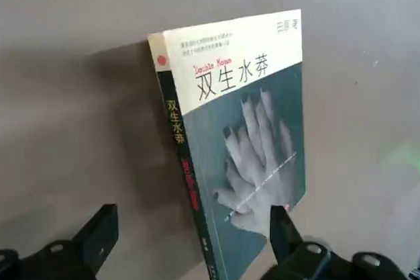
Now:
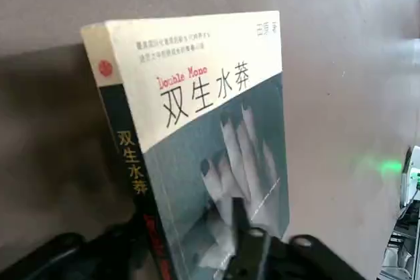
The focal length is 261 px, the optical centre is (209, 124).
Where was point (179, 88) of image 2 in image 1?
[209, 73]
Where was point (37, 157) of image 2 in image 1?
[115, 117]
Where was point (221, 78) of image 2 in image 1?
[243, 66]
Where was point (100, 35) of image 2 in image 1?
[159, 40]
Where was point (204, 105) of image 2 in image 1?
[228, 87]
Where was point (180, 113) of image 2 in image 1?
[210, 91]
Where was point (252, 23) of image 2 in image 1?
[273, 22]
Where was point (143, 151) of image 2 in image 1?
[183, 114]
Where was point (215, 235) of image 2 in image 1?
[232, 184]
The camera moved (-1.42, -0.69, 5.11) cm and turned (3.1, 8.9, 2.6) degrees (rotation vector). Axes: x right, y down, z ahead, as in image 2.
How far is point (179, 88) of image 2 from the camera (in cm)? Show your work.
In image 1: (209, 73)
Lens distortion: small
With the camera's turn undone = (209, 73) rotated by (-3.1, -8.9, -2.6) degrees = (166, 88)
Shift in x = 166 - 179 = -13 px
Pixels from centre = 166 - 209 = -43 px
Depth = (focal length * move right - pixels from centre * move ahead) / shift = (261 * (-1.42) - (-43) * 5.11) / (-13) = (-370.62 - (-219.73)) / (-13) = -150.89 / (-13) = 11.6 cm
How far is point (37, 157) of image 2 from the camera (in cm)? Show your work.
In image 1: (115, 117)
Lens distortion: small
With the camera's turn undone = (115, 117) rotated by (-3.1, -8.9, -2.6) degrees = (66, 137)
Shift in x = 66 - 37 = 29 px
Pixels from centre = 66 - 209 = -143 px
Depth = (focal length * move right - pixels from centre * move ahead) / shift = (261 * (-1.42) - (-143) * 5.11) / 29 = (-370.62 - (-730.73)) / 29 = 360.11 / 29 = 12.4 cm
